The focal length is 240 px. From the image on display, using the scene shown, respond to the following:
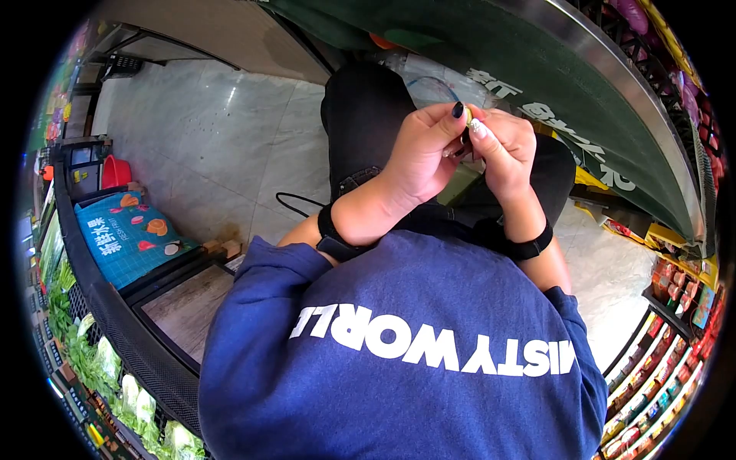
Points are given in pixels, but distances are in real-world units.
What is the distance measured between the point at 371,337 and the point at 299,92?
1.113 metres

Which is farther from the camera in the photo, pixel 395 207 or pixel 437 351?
pixel 395 207

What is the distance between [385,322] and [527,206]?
0.584 feet

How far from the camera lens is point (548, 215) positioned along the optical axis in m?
0.355

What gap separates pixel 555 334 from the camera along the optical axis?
0.496ft

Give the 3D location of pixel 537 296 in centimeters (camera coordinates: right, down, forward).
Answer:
(15.4, 6.4, 18.0)

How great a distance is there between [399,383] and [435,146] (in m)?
0.182

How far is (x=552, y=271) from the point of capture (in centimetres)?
22.8

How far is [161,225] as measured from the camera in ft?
3.036

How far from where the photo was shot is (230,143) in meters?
1.032

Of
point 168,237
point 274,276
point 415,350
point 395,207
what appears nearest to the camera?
point 415,350

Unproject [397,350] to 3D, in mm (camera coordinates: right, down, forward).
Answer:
(15, 85, 150)

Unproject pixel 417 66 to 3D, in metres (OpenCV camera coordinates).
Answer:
(0.122, -0.474, 0.558)

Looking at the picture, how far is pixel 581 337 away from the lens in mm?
169

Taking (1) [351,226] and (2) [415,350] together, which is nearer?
(2) [415,350]

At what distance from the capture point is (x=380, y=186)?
0.730 ft

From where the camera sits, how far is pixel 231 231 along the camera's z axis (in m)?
1.178

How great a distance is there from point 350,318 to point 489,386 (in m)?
0.118

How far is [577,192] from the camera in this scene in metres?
0.840

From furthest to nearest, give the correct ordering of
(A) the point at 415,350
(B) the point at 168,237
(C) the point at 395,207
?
1. (B) the point at 168,237
2. (C) the point at 395,207
3. (A) the point at 415,350

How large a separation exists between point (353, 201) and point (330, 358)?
15.0 cm

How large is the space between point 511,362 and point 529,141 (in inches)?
7.05
